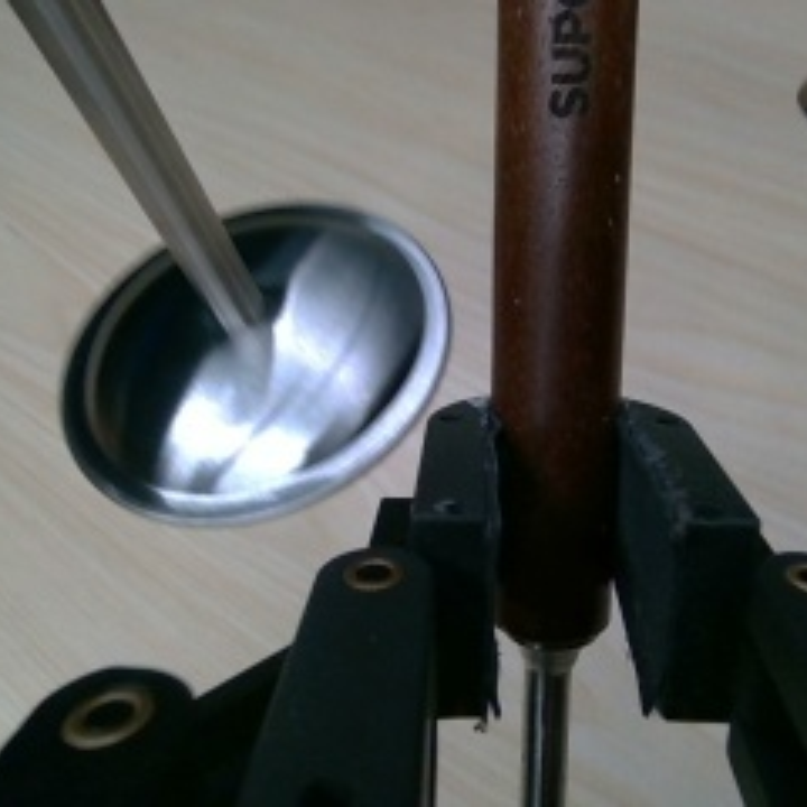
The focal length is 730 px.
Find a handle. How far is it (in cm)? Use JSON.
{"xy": [563, 253], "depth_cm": 8.6}
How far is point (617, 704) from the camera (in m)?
0.196
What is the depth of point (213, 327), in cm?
27.1
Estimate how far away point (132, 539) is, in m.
0.237
